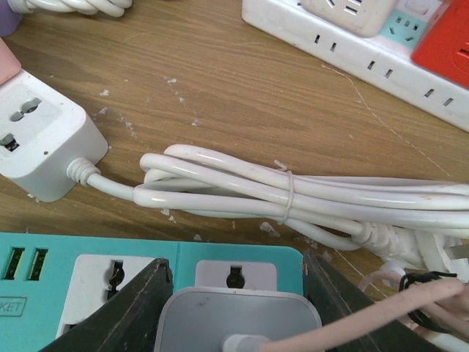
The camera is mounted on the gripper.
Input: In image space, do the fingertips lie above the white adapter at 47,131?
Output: no
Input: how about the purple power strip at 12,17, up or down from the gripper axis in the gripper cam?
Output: up
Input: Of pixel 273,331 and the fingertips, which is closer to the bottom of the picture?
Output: pixel 273,331
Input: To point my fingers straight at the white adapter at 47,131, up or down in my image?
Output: up
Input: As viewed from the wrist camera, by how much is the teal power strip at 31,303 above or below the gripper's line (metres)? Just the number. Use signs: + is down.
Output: +0.020
